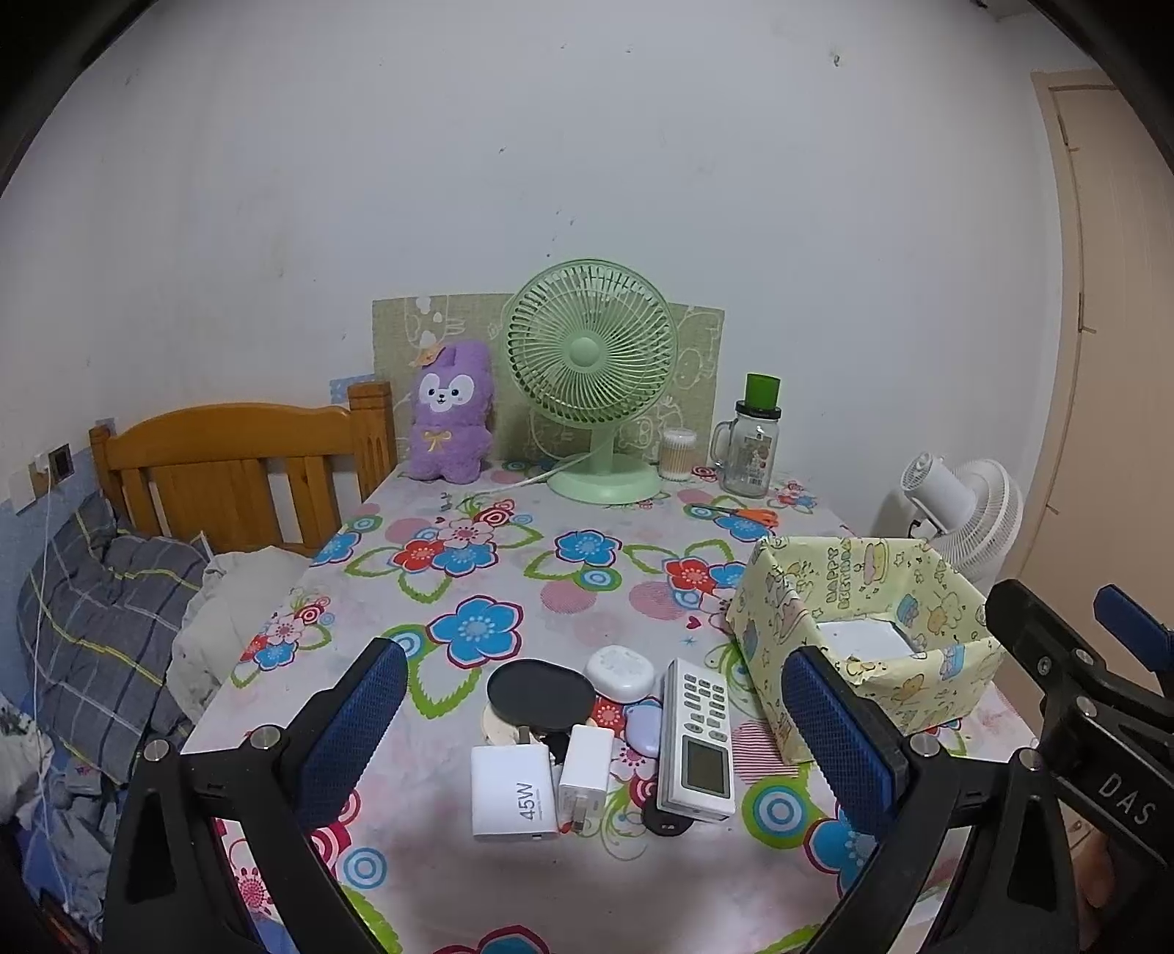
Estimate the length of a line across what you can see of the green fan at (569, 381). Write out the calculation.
True size: about 19.2 cm
Opposite edges: (515, 381), (668, 381)
Apparent size = 668 - 515 = 153 px
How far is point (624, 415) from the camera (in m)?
0.557
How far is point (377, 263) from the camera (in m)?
0.606
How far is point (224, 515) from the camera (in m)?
0.729
